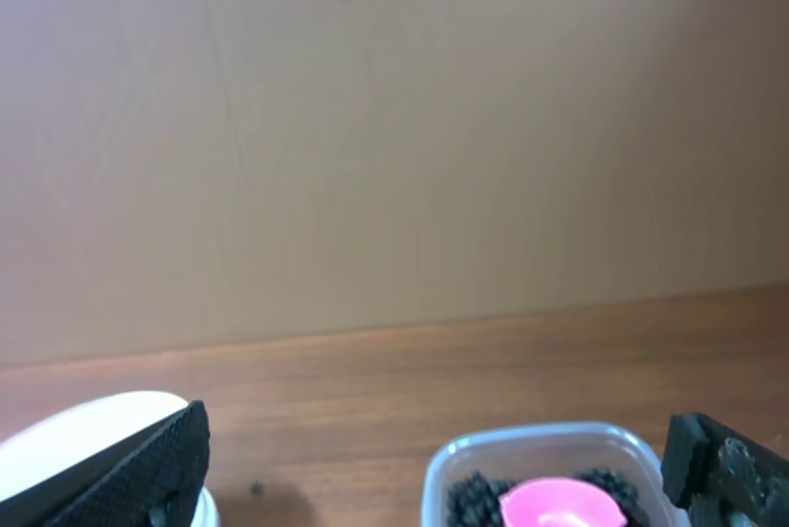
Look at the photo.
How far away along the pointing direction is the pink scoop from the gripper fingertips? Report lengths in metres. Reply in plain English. The gripper's remaining advance to be level with the pink scoop is 0.158 m.
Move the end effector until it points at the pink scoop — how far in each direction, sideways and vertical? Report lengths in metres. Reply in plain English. In the wrist camera view, aligning the jaws with the pink scoop takes a move of 0.074 m right and 0.216 m down.
